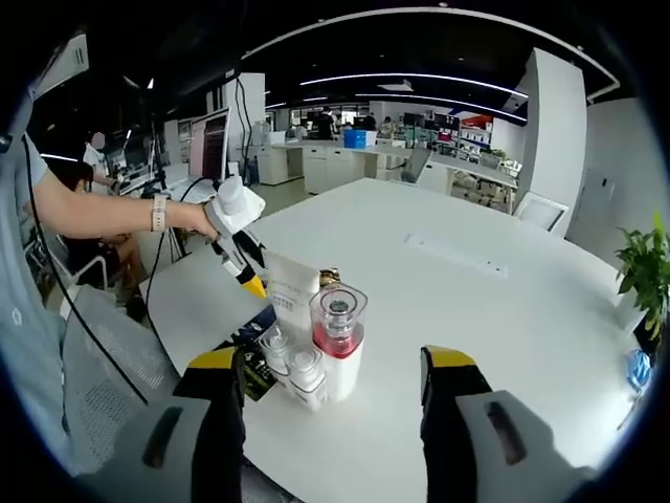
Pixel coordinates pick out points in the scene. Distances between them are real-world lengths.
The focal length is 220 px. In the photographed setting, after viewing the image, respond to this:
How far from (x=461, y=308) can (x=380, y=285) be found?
16.5 cm

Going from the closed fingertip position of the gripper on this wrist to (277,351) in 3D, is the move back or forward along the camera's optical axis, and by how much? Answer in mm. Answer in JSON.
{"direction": "forward", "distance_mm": 42}

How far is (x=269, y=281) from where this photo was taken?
189 millimetres

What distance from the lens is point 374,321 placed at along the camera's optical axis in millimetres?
341

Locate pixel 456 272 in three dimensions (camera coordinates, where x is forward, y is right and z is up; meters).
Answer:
(0.443, 0.281, -0.049)

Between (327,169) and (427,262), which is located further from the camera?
(327,169)

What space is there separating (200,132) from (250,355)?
28.04 inches

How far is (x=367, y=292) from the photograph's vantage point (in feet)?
1.307

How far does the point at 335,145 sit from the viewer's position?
2.770 meters

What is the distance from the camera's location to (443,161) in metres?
2.085

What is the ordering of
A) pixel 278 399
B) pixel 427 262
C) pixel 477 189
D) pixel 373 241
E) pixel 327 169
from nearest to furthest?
pixel 278 399 < pixel 427 262 < pixel 373 241 < pixel 327 169 < pixel 477 189

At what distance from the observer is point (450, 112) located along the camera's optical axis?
4.289 meters

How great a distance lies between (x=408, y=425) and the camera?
0.190m

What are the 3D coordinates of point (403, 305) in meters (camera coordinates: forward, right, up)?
(0.369, 0.125, -0.096)

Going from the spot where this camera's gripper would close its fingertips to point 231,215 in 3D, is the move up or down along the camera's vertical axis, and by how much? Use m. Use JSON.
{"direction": "up", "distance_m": 0.106}

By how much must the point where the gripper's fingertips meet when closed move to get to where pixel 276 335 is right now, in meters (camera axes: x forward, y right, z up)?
(0.055, -0.061, -0.020)

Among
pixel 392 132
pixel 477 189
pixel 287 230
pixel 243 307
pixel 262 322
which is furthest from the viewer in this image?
pixel 392 132

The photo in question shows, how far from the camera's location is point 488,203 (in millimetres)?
2943

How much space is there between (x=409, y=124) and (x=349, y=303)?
18.873ft

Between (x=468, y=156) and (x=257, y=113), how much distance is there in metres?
4.332

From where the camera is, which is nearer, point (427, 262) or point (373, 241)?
point (427, 262)

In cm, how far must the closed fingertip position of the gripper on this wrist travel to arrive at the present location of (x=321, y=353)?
5.3

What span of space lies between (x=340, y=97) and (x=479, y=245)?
5761 mm

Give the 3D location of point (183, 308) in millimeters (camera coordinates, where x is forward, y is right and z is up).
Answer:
(346, -289, -111)

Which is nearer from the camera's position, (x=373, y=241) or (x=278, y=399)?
(x=278, y=399)

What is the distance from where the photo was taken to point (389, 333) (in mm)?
317

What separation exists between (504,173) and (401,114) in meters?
3.582
